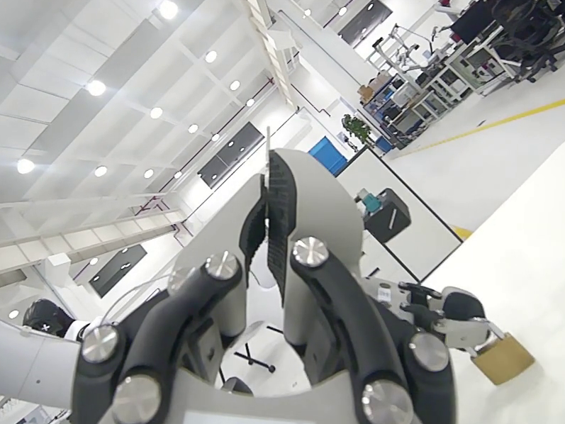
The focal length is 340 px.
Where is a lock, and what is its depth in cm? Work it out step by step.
Position in the image: (505, 355)
Endpoints: (482, 372), (515, 339)
Size in the image = √((515 − 482)² + (372 − 339)²) = 47 px
Actual size ≈ 4.4 cm
Distance from the camera = focal length × actual size ÷ size in the image = 340 × 4.4 ÷ 47 = 31.8 cm
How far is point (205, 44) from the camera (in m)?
4.920
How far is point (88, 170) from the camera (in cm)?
500.1
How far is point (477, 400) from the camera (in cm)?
31.1
